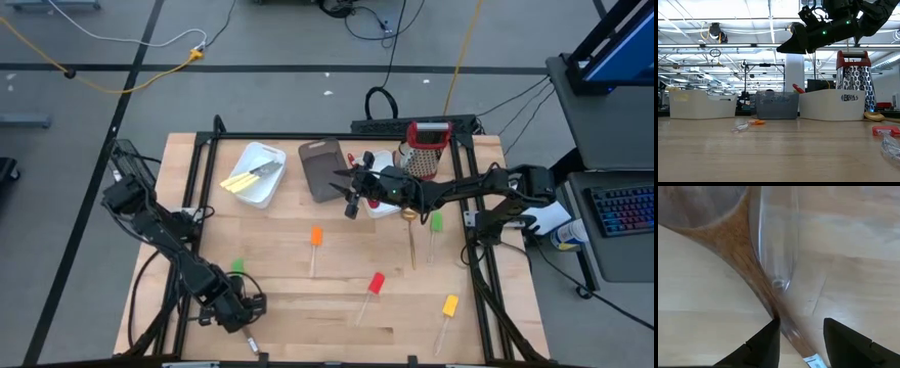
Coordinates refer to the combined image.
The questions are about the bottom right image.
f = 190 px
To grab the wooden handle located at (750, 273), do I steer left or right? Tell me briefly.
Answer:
My answer: left.
